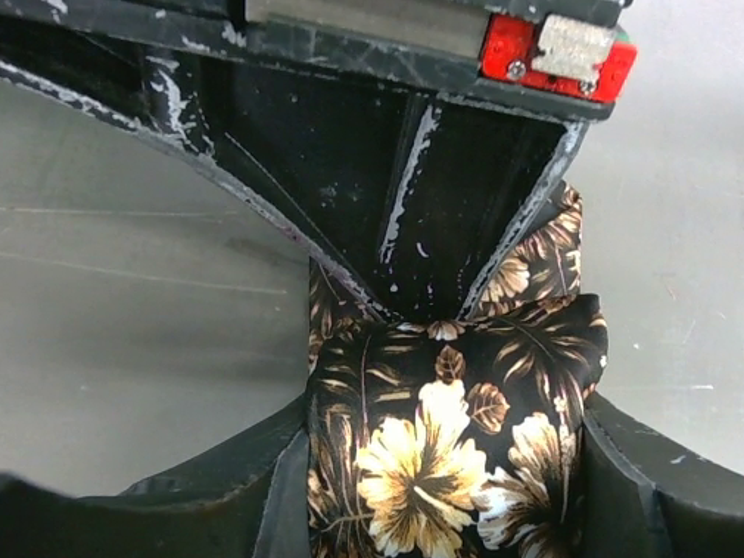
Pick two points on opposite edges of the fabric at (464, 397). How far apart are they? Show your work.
True span ≈ 5.1 cm
Opposite edges: (310, 397), (585, 397)
Span in the image = 585 - 310 = 275 px
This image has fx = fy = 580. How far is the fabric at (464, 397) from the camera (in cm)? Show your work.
Distance = focal length * true span / span in the image = 580 * 5.1 / 275 = 10.8 cm
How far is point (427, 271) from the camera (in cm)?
12.3
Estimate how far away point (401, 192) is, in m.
0.107
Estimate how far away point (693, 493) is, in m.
0.068
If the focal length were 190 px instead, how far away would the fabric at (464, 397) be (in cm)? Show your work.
Distance = focal length * true span / span in the image = 190 * 5.1 / 275 = 3.5 cm
